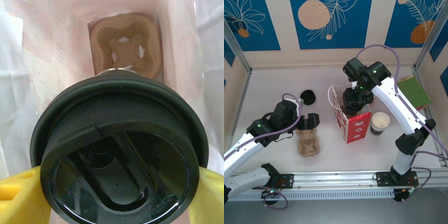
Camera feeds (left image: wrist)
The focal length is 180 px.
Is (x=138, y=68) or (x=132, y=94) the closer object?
(x=132, y=94)

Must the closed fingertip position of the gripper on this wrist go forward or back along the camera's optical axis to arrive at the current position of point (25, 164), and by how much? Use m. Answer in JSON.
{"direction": "forward", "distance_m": 0.024}

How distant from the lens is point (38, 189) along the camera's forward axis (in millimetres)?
78

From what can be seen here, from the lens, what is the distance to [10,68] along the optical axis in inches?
4.62

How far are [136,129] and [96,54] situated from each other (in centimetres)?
26.8

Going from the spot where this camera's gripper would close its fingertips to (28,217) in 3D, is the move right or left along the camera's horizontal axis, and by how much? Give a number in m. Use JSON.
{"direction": "left", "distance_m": 0.036}

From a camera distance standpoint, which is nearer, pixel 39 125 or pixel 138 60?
pixel 39 125

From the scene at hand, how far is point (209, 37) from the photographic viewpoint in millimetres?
104

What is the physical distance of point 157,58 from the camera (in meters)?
0.283

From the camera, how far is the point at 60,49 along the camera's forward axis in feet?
0.616

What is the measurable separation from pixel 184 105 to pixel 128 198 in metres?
0.049

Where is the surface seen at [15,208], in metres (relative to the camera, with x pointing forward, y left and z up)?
(0.061, 0.032, -0.032)

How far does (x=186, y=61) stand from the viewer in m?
0.155

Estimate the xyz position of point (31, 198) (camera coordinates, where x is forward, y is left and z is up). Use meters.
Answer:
(0.072, 0.031, -0.034)

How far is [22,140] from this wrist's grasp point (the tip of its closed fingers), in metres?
0.068

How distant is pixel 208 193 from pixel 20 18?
15.1 centimetres

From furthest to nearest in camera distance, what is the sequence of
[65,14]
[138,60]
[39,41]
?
[138,60] → [65,14] → [39,41]

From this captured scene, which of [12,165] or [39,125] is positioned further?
[12,165]

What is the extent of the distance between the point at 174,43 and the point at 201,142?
0.401 feet

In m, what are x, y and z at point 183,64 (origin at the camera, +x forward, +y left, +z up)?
(0.167, -0.066, 0.044)

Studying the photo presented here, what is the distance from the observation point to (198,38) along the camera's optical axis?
11.8cm

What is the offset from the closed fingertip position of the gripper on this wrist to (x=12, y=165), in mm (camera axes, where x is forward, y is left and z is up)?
(15, 63, 2)

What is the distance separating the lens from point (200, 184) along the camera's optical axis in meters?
0.076

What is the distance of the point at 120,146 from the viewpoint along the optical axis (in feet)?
0.238

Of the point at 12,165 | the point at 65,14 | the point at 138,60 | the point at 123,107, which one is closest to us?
the point at 123,107

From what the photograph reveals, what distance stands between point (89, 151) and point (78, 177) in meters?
0.013
